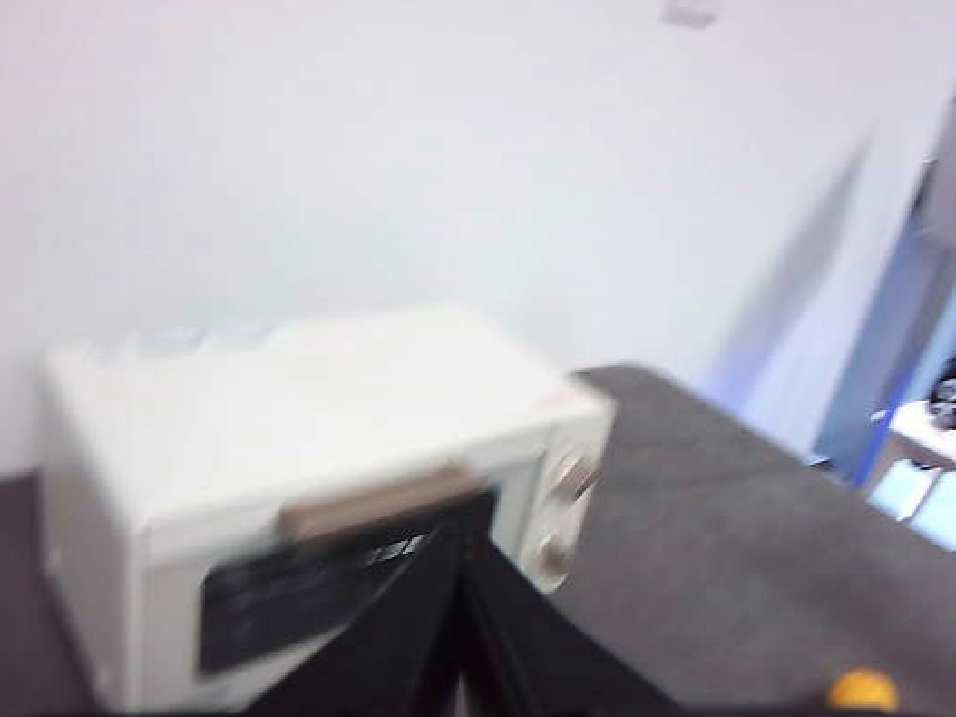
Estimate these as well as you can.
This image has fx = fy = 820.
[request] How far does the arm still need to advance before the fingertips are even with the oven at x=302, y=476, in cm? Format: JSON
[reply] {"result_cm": 32.4}
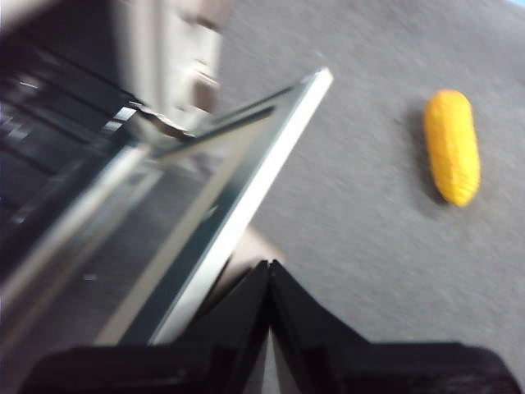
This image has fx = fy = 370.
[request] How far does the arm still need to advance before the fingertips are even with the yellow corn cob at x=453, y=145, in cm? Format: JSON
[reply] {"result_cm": 24.8}
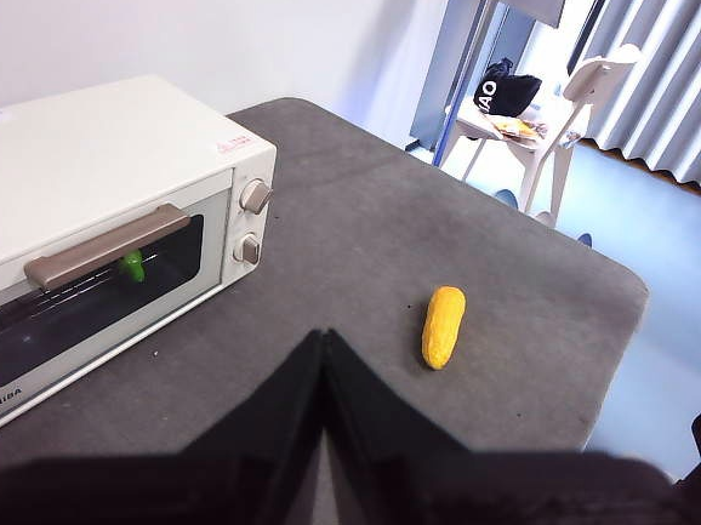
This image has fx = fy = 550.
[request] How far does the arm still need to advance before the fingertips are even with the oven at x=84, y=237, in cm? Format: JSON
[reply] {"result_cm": 30.4}
